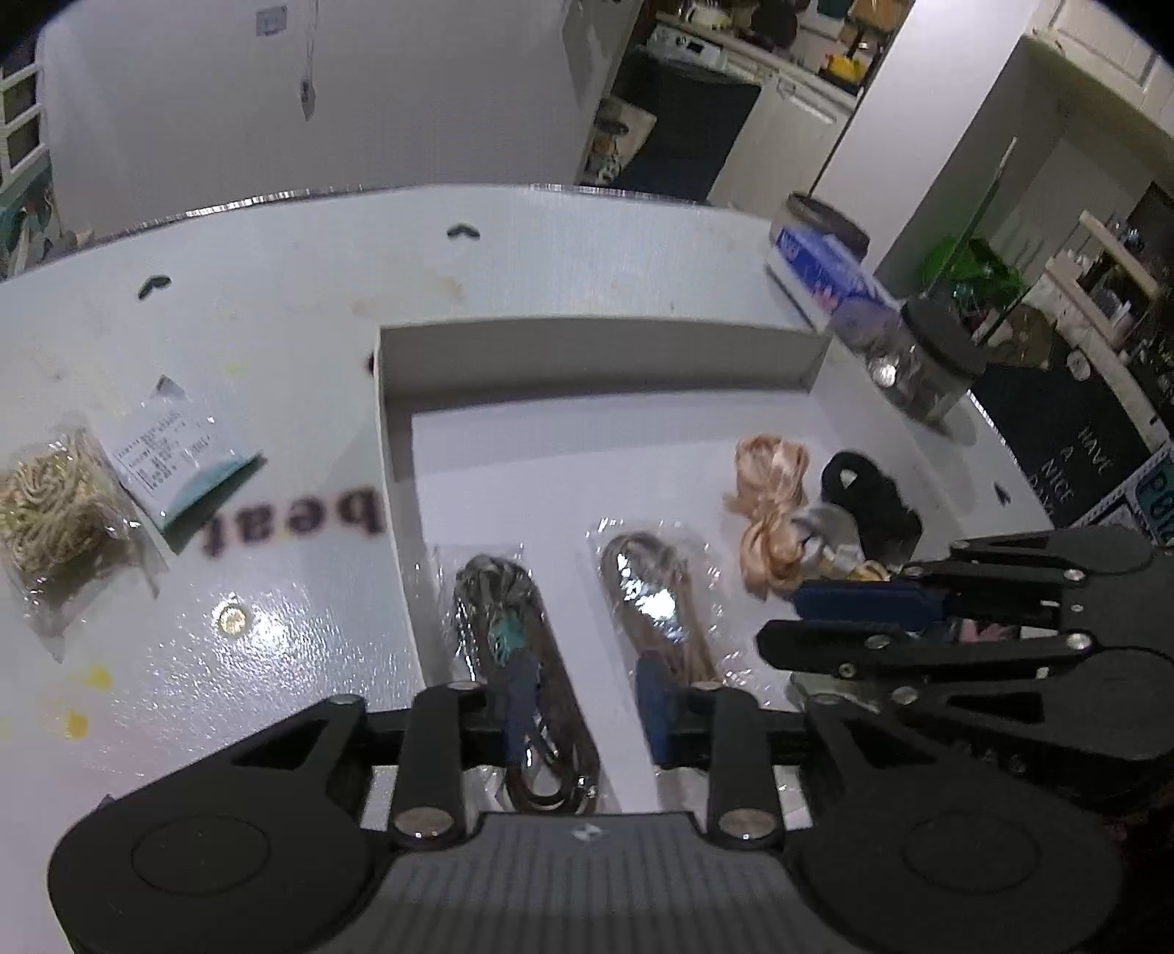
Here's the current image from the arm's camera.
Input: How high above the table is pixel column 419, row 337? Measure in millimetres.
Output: 44 mm.
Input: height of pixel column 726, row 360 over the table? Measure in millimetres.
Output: 21 mm.
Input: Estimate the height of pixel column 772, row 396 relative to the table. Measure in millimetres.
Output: 0 mm.
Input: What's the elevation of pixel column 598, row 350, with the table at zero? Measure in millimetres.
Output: 28 mm.
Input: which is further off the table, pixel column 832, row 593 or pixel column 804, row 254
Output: Pixel column 832, row 593.
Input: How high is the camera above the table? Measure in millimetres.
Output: 226 mm.
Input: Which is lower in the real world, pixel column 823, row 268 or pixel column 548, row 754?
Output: Pixel column 548, row 754.
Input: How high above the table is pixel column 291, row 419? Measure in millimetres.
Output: 0 mm.
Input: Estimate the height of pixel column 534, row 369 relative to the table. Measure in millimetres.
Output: 17 mm.
